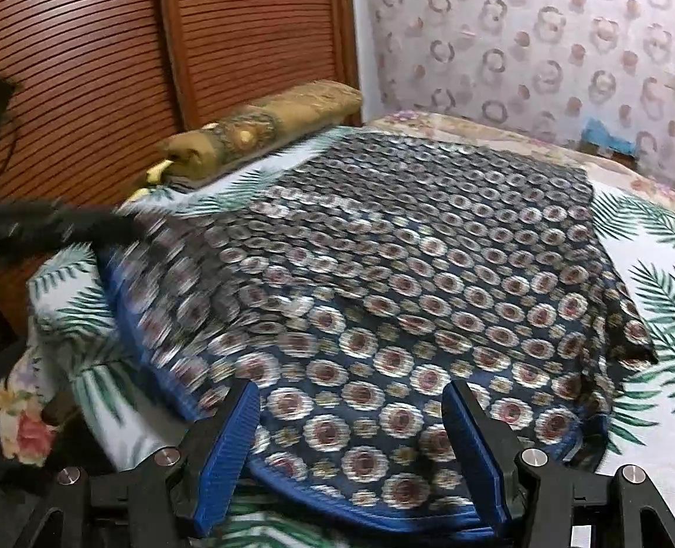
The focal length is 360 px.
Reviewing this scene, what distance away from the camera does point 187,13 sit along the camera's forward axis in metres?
0.740

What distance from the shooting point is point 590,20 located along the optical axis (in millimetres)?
1226

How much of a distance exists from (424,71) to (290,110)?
5.861 feet

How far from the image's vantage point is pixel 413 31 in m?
1.788

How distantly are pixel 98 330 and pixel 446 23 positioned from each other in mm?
2184

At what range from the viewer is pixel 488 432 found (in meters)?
0.089

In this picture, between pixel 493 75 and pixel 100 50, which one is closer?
pixel 100 50

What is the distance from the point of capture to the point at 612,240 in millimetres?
260

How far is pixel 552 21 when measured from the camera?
4.444ft

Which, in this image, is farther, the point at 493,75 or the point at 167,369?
the point at 493,75

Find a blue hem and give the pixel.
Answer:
(347,509)

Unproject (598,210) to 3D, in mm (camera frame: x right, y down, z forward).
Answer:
(258, -68, 302)

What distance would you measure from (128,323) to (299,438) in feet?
0.325

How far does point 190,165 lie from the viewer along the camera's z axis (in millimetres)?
420

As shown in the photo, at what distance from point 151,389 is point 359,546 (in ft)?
0.401

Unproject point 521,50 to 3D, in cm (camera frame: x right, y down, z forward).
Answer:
(94.8, -121.1, 154.0)

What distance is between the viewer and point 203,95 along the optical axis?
0.892m

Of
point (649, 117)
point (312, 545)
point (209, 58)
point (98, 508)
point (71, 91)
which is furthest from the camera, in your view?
point (649, 117)
